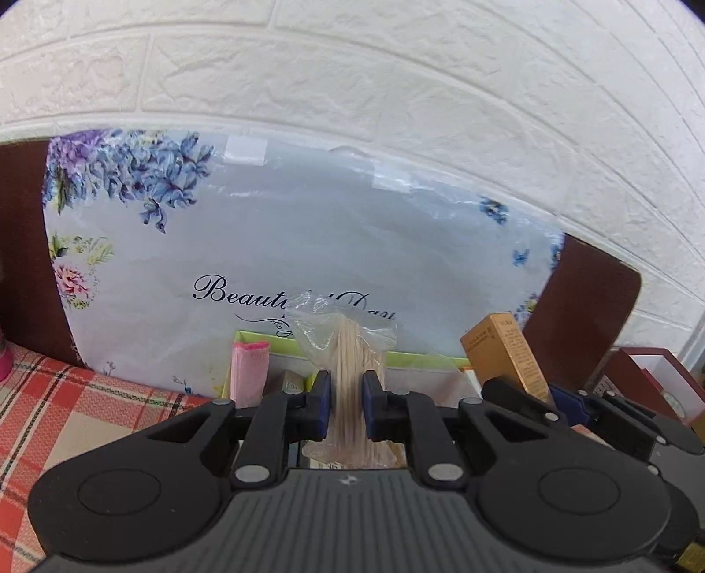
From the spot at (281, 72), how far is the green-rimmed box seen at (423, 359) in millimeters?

Around 283 mm, point to point.

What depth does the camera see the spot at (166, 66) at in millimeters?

I'd say 176 mm.

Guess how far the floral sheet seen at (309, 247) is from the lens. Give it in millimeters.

Around 247 mm.

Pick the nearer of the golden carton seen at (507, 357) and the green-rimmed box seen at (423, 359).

The golden carton.

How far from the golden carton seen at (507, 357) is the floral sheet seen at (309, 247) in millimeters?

It comes to 161 mm.

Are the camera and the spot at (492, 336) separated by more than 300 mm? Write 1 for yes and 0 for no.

0

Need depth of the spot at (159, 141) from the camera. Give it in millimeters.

Approximately 192 mm.

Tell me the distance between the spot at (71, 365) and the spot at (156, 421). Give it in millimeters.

Straight line: 149 mm.

